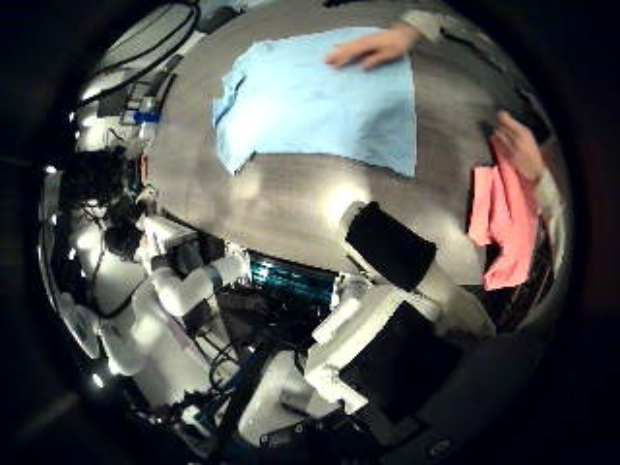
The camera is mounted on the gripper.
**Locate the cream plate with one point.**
I can't find the cream plate in this picture.

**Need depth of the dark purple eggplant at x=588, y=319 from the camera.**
No dark purple eggplant in view, so I can't say.

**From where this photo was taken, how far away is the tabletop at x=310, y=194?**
The depth is 30.3 centimeters.

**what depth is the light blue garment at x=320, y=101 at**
Estimated at 24.1 centimeters.

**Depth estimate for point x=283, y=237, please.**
35.3 centimeters from the camera.

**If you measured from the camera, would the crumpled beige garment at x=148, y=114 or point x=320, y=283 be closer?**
No crumpled beige garment in view, so I can't say.

